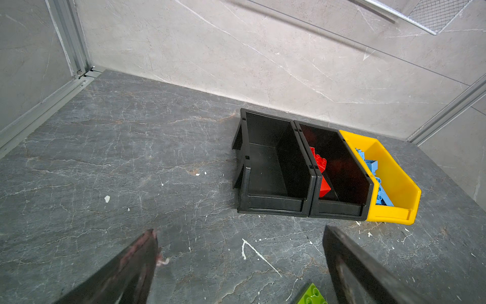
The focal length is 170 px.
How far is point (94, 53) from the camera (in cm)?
44.4
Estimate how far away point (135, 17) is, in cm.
40.0
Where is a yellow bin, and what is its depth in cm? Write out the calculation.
Position in the image: (404, 192)
Endpoints: (373, 138), (399, 223)
Apparent size = sqrt((399 - 373)**2 + (223 - 138)**2) = 89 px
Actual size ~ 18.4 cm
Depth = focal length * actual size / apparent size = 170 * 18.4 / 89 = 35.1 cm
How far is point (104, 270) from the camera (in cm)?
6.7
